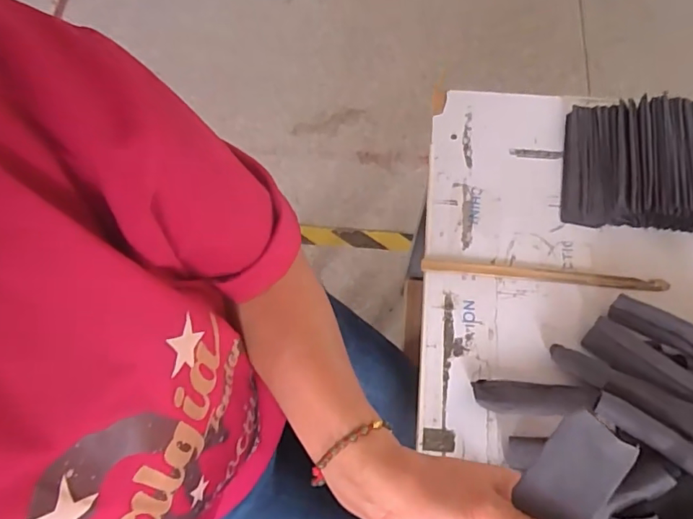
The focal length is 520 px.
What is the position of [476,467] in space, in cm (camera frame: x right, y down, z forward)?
(8.4, 13.4, 33.2)

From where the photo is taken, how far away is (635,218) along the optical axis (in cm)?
57.0

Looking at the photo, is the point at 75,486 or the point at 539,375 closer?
the point at 75,486

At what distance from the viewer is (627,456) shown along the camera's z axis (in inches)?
11.78

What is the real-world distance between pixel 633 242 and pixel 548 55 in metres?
1.495

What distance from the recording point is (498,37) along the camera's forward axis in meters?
1.906

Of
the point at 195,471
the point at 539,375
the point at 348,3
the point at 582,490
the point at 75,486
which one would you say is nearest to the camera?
the point at 75,486

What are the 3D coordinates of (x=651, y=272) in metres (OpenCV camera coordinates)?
(0.344, 0.014, 0.582)

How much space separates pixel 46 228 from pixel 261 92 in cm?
166.4

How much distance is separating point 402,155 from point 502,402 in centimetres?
114.8

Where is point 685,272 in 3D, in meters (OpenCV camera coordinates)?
(0.383, 0.014, 0.583)

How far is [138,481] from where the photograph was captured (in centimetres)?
29.0

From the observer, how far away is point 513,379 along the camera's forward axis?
539 mm

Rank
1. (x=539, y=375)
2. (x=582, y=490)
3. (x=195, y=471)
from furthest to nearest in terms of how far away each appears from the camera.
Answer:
(x=539, y=375)
(x=195, y=471)
(x=582, y=490)

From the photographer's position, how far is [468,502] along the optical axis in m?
0.305

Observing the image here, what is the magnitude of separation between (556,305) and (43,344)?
500 mm

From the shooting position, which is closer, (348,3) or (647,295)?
(647,295)

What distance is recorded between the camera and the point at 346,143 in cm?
156.5

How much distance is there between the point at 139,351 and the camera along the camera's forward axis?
0.267m

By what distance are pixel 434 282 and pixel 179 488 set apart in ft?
1.149

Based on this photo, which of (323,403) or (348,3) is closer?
(323,403)

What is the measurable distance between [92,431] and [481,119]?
56.5 cm

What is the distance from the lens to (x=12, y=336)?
212mm
